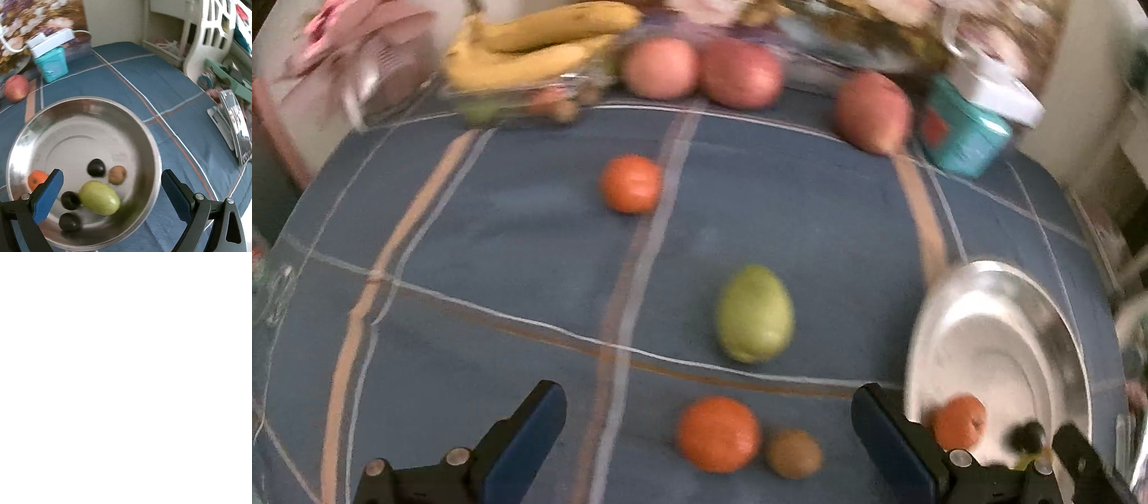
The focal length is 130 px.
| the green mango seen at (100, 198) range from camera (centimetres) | 11.5 |
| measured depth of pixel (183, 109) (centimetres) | 24.1 |
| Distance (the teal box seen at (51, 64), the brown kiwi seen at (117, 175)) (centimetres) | 29.3 |
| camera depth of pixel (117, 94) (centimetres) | 24.9 |
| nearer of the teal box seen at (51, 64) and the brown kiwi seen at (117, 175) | brown kiwi |
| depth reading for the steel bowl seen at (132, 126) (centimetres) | 18.3 |
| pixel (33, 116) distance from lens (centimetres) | 17.3 |
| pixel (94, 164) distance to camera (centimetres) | 15.2 |
